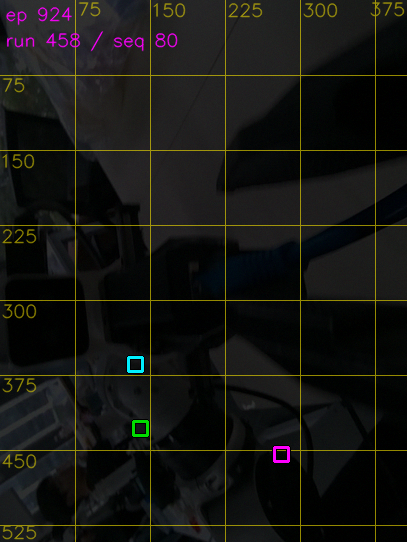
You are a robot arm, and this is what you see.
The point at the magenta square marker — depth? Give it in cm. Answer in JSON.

{"result_cm": 26.9}

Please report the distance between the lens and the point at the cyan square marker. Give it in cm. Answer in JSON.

{"result_cm": 24.1}

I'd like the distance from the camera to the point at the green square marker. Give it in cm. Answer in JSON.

{"result_cm": 26.7}

